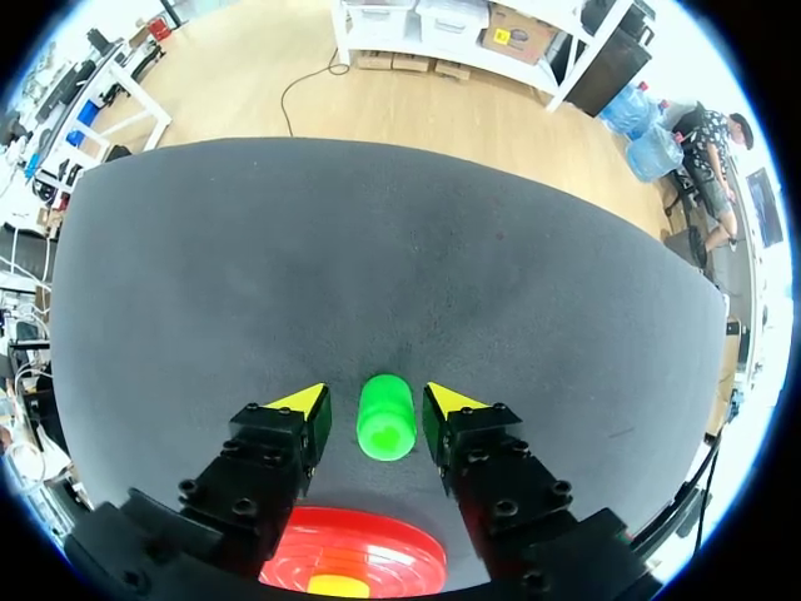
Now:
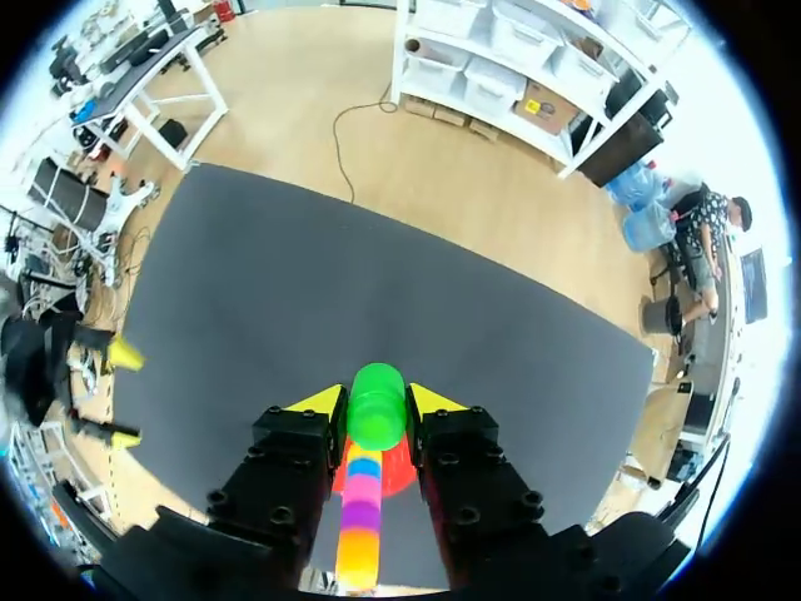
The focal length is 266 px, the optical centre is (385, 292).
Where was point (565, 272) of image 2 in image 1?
hidden
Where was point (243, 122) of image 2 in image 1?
[187, 126]
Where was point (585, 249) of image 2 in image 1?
[595, 186]
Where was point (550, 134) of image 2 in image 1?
[527, 64]
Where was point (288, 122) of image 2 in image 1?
[232, 111]
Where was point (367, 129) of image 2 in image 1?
[318, 96]
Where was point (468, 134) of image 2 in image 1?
[436, 78]
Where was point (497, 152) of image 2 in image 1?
[472, 91]
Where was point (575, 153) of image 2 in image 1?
[560, 81]
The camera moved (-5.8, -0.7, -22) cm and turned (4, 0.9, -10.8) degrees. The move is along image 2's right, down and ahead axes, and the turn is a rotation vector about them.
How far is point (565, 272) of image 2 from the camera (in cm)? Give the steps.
In image 1: hidden, so can't triangulate
Depth ≈ 109.7 cm
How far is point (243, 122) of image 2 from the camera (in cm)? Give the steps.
In image 1: (187, 126)
Lens distortion: too large to triangulate
Depth ≈ 123.8 cm
